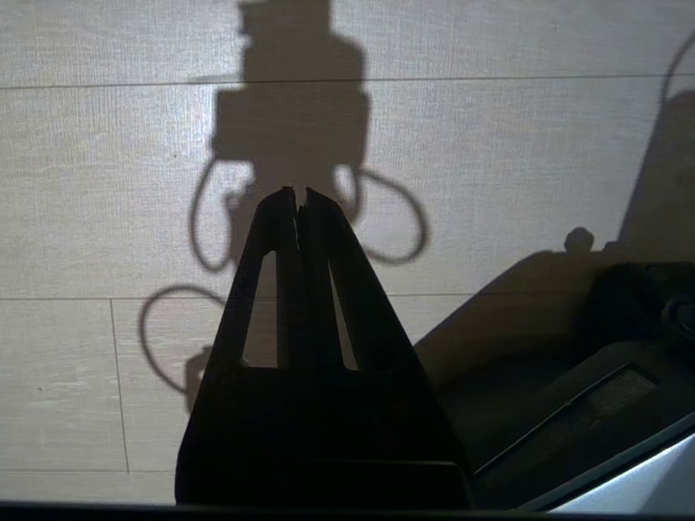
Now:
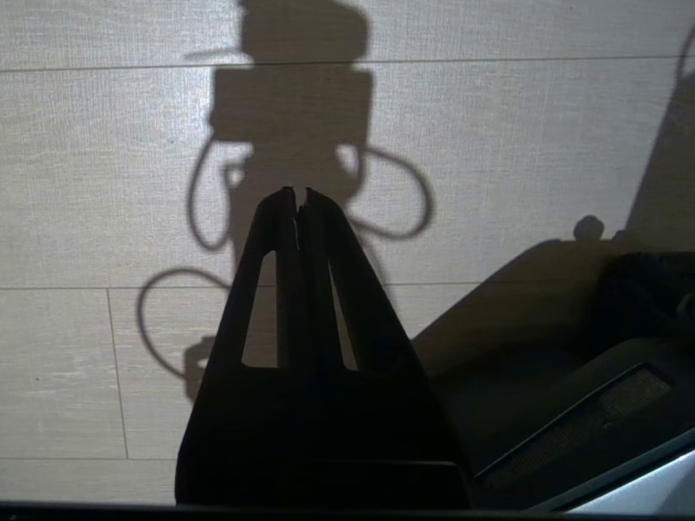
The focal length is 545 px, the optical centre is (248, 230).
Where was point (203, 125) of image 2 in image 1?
[205, 144]
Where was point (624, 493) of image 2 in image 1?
[612, 486]
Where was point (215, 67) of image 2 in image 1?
[217, 86]
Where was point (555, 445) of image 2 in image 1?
[547, 445]
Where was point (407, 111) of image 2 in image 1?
[401, 127]
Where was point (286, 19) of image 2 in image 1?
[284, 39]
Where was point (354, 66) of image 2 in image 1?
[350, 84]
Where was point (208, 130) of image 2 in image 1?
[211, 153]
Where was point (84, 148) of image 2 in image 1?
[90, 161]
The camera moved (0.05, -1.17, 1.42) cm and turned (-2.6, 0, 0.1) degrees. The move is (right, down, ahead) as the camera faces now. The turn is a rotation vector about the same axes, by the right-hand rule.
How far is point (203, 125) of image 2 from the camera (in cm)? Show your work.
Same point in image 1: (205, 144)
Lens distortion: small
With the camera's turn undone = (205, 144) rotated by (2.6, 0, -0.1) degrees = (204, 119)
Shift in y = 119 − 125 = -6 px, too small to triangulate
Depth ≈ 45.9 cm
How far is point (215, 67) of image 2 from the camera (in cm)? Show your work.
Same point in image 1: (217, 86)
Lens distortion: small
With the camera's turn undone = (217, 86) rotated by (2.6, 0, -0.1) degrees = (216, 59)
Shift in y = 59 − 67 = -8 px, too small to triangulate
Depth ≈ 44.5 cm
